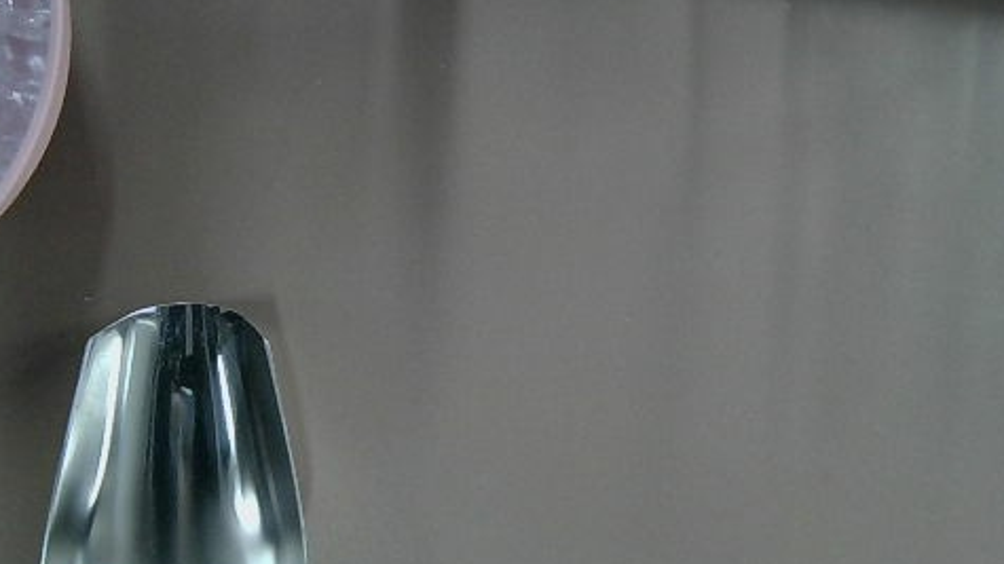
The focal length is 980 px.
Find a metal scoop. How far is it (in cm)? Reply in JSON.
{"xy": [172, 497], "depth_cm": 37.1}
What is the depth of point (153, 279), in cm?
39.4
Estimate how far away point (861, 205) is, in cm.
41.9
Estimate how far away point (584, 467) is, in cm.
41.5
